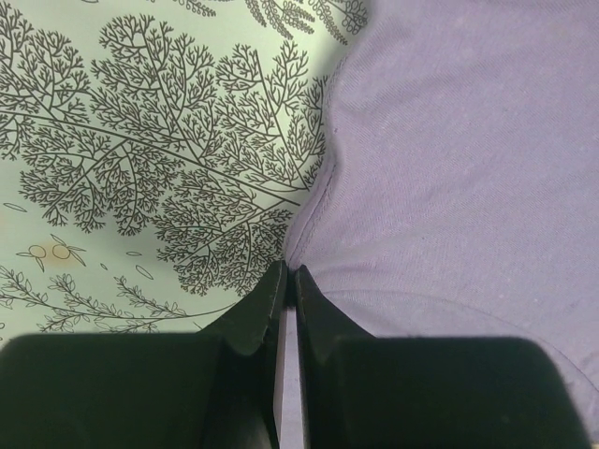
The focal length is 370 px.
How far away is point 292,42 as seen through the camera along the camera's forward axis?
121mm

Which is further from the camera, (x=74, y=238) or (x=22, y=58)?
(x=74, y=238)

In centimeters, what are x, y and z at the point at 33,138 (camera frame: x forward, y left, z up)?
(12.7, 9.0, 3.1)

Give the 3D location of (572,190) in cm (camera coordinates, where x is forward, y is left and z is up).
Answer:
(15.6, -12.0, 1.6)

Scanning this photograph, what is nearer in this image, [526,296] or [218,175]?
[218,175]

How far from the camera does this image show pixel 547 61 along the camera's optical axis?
130mm

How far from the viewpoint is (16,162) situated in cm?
13.0

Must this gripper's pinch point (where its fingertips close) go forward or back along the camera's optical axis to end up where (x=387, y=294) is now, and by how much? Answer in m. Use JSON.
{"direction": "forward", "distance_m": 0.021}

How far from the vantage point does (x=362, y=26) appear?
12.1 cm

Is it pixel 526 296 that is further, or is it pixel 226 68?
pixel 526 296

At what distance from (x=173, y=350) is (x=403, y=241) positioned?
0.457 feet

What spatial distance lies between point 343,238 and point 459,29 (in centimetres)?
8.5

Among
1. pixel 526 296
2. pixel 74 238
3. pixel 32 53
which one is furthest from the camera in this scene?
pixel 526 296

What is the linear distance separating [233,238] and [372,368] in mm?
125

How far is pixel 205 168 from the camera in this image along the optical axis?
0.138m

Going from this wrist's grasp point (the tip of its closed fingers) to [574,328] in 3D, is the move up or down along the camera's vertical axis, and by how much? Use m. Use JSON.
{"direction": "down", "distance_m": 0.035}

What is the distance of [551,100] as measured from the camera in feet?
0.448

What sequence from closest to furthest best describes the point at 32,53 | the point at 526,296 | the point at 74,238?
the point at 32,53 < the point at 74,238 < the point at 526,296

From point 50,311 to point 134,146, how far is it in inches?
3.46

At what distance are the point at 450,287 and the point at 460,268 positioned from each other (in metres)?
0.010

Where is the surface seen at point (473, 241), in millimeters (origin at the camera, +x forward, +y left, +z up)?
(164, -81, -6)

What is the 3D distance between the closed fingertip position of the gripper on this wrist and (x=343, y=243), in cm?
2.6

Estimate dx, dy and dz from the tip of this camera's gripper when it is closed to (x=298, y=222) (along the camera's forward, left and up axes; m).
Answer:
(0.001, -0.004, 0.020)

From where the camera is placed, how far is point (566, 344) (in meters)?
0.195

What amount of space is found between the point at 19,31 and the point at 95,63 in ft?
0.074

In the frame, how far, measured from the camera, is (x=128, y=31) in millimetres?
115

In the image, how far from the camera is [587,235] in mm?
168
